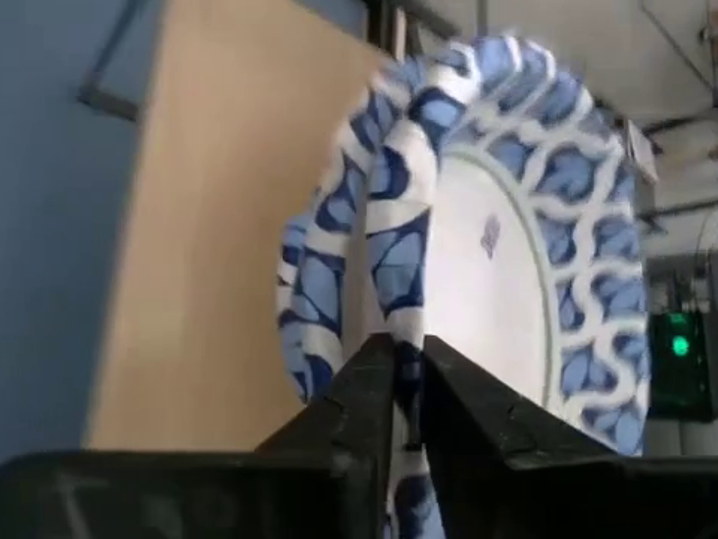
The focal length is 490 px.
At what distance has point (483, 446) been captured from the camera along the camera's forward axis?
6.6 cm

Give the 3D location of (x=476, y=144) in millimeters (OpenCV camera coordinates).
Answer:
(37, -40, 154)

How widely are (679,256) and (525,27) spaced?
135.6cm

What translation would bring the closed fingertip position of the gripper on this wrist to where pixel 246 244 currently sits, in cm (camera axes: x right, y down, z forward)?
(-4.7, -2.7, 4.9)

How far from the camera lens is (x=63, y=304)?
265 mm

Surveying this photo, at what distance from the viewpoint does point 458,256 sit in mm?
151

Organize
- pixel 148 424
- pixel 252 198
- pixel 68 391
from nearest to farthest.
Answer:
pixel 148 424 → pixel 252 198 → pixel 68 391

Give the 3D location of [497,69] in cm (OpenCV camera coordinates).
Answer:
(3.7, -5.3, 12.9)

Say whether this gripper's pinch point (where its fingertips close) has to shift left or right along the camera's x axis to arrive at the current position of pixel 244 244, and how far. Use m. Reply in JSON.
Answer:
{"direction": "left", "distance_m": 0.047}

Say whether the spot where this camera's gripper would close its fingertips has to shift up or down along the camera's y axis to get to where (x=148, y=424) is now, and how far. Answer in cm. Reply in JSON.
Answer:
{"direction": "down", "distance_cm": 2.4}

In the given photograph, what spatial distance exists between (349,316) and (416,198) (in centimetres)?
3.0

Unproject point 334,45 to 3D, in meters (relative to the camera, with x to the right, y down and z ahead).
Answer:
(-0.010, -0.091, 0.196)

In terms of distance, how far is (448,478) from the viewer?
84 mm

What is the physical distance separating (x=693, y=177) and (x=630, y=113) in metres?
0.548

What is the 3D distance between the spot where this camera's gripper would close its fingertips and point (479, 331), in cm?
5.5

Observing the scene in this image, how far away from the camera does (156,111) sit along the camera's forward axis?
5.74 inches

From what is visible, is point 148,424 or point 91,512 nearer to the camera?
point 91,512

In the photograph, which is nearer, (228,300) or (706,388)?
(228,300)

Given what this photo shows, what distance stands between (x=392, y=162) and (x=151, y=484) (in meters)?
0.078

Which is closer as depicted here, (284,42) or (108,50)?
(284,42)

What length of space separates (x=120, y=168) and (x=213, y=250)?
0.616ft

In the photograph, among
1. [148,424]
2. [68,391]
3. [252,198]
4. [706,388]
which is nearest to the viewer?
[148,424]

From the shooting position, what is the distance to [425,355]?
9.5 cm

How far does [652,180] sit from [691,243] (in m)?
0.408

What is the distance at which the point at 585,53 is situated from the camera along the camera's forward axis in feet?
8.608

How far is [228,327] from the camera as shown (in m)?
0.150

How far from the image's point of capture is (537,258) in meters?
0.182
